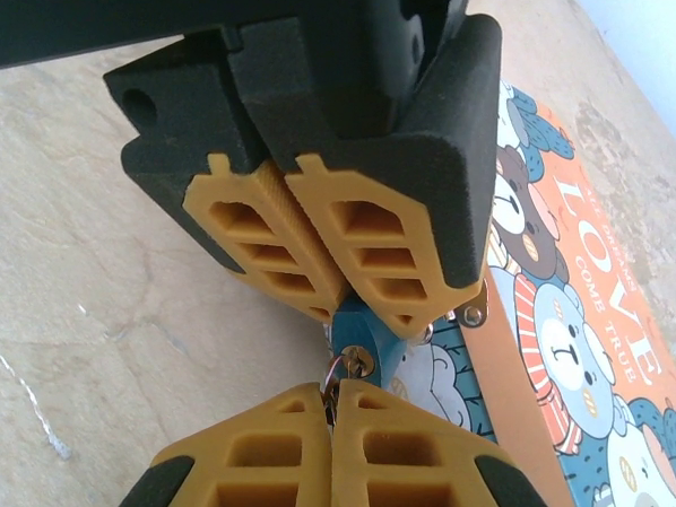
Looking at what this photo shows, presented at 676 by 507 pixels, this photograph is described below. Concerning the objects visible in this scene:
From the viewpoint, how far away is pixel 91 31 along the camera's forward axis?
53 mm

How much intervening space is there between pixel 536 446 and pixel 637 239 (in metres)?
0.32

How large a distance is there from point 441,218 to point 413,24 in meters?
0.03

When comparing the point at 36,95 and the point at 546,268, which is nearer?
the point at 546,268

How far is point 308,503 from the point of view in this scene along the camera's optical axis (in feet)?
0.18

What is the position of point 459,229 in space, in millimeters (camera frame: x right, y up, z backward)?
(17, 3, -63)

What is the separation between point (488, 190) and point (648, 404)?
14.1 cm

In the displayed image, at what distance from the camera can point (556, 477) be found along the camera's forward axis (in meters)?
0.12

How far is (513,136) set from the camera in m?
0.17

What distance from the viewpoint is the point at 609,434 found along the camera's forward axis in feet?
0.45

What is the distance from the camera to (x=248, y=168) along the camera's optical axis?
2.50 inches

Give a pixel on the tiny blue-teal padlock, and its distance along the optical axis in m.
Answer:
[378, 335], 0.100 m

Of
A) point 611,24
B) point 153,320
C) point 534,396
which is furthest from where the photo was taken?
point 611,24

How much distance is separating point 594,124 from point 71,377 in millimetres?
445

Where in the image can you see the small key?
(331,374)

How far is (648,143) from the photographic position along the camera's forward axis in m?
0.45

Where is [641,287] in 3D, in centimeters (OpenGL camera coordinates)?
(23.0, -2.6, -33.9)

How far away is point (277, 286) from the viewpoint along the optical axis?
0.326ft

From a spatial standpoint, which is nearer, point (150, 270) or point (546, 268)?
point (546, 268)
